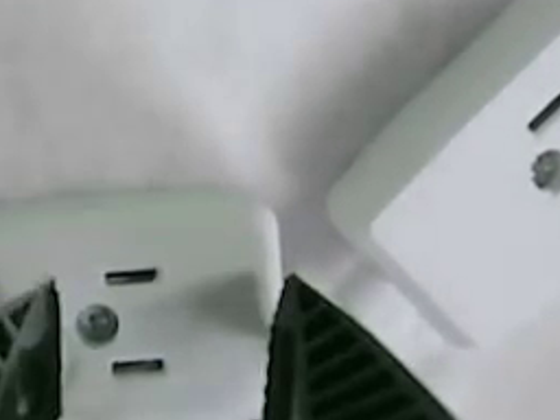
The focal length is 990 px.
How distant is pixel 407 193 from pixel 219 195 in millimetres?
23

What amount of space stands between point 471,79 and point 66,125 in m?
0.05

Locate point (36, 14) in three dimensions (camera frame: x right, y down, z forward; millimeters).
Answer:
(-33, -27, 132)

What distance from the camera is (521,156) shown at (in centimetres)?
13.3

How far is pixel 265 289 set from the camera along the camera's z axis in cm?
12.8

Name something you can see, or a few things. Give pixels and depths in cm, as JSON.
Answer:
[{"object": "corded single socket", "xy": [99, 254], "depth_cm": 12.3}]

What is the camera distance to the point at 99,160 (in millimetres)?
138

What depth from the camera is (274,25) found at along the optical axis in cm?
14.0

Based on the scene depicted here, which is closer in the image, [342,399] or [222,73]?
[342,399]

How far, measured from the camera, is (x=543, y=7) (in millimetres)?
138

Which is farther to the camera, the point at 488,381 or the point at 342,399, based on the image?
the point at 488,381

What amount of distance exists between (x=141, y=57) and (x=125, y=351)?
0.133 feet

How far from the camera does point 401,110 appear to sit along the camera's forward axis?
147mm

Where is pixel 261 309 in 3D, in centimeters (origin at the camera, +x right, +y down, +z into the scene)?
(-0.2, 1.2, 12.8)

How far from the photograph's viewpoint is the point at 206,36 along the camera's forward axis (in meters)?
0.14

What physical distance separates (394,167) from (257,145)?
0.02 metres

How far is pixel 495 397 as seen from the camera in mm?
160
